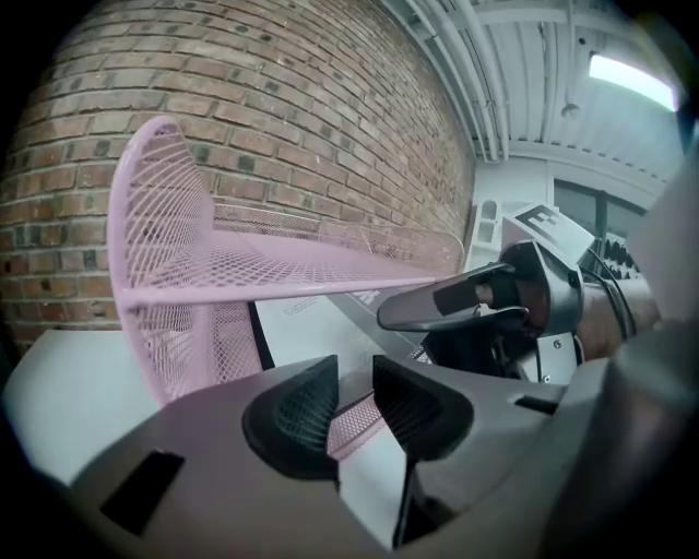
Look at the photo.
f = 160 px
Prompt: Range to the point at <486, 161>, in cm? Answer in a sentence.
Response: The distance from the camera to the point at <486, 161> is 164.4 centimeters.

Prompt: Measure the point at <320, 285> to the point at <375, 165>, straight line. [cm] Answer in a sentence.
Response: The point at <320, 285> and the point at <375, 165> sit about 68.7 centimeters from each other.

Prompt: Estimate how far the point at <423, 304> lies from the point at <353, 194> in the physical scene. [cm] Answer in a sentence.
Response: The distance of the point at <353, 194> from the point at <423, 304> is about 54.1 centimeters.

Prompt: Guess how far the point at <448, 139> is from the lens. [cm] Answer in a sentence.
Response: From where the picture was taken, the point at <448, 139> is about 99.0 centimeters away.

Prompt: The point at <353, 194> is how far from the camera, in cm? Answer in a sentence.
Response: The point at <353, 194> appears at a camera distance of 54.7 centimeters.

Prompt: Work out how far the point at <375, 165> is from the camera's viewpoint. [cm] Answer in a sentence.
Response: Along the camera's viewing axis, the point at <375, 165> is 57.2 centimeters out.

